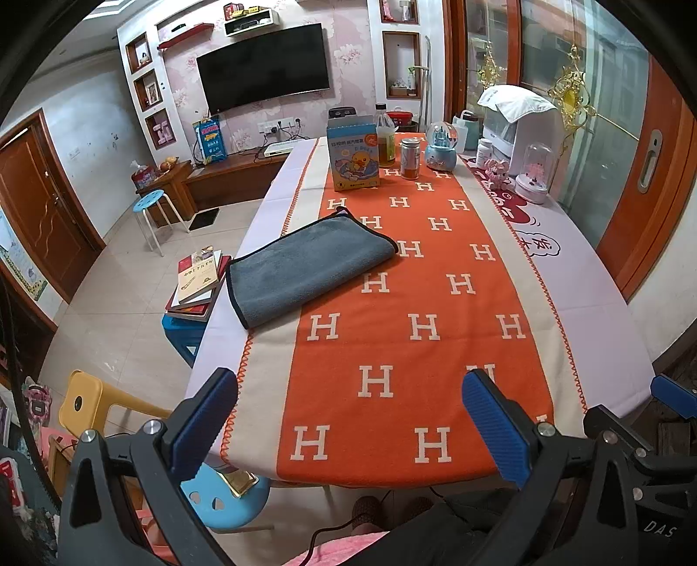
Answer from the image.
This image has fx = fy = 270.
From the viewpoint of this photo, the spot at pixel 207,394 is 0.085m away.
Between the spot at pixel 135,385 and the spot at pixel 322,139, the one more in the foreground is the spot at pixel 322,139.
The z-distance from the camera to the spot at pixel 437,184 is 0.663m.
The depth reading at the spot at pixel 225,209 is 2.188m.
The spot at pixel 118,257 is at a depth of 2.014m.
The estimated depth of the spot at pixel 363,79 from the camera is 1.688m.
